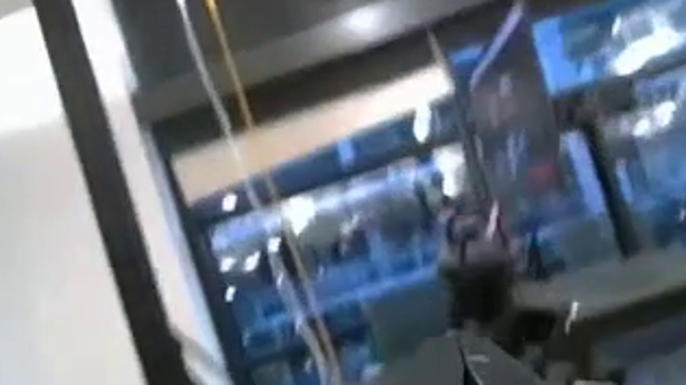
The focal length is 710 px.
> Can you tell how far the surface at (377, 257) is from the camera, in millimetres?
I'd estimate 3379mm.
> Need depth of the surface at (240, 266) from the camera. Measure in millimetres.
Roughly 3495mm from the viewpoint.
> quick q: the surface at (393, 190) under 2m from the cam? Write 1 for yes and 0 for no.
0
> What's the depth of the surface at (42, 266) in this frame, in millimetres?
Roughly 2740mm from the viewpoint.
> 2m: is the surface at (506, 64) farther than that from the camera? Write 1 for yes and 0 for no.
1
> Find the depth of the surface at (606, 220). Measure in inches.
124in from the camera.
